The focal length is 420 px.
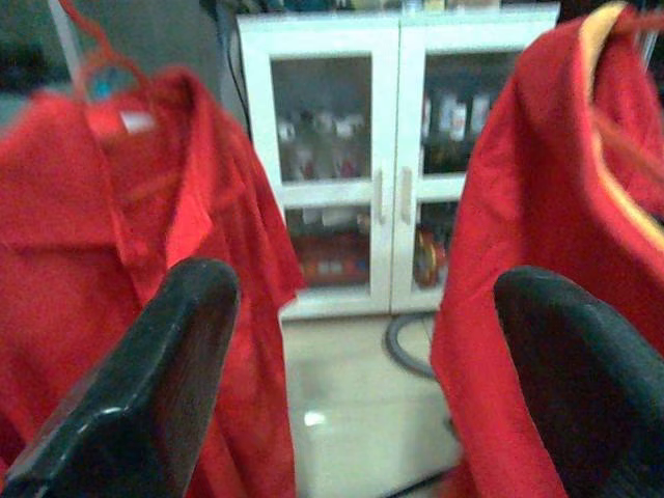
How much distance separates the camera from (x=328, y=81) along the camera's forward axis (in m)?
0.977

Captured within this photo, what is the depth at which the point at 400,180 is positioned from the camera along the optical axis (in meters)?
1.034

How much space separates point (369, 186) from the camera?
3.419 feet

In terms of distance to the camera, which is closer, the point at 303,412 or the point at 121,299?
the point at 121,299

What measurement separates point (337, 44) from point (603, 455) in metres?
0.986

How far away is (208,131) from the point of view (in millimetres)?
384

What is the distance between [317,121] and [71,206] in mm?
810

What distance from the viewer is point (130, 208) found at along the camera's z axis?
1.073 ft

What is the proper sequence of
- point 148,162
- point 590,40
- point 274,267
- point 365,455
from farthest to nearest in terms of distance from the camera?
point 365,455, point 274,267, point 148,162, point 590,40

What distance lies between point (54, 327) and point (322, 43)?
2.735 ft

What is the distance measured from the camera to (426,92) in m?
0.998

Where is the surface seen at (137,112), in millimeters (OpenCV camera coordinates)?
(-162, -115, 345)

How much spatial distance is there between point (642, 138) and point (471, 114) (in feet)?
2.781

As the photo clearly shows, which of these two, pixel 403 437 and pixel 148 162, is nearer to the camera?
pixel 148 162

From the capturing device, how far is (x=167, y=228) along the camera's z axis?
1.139 feet

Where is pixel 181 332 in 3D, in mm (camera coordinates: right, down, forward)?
(-25, 13, 69)

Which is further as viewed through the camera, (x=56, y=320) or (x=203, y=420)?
(x=56, y=320)

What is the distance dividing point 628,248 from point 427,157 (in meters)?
0.902

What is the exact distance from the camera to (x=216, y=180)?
387 millimetres

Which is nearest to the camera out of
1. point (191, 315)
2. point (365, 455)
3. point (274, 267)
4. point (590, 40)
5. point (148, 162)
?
point (191, 315)

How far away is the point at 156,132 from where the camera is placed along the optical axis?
355 mm

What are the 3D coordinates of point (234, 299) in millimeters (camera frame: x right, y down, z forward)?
(-23, 11, 100)

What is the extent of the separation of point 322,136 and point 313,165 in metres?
0.075
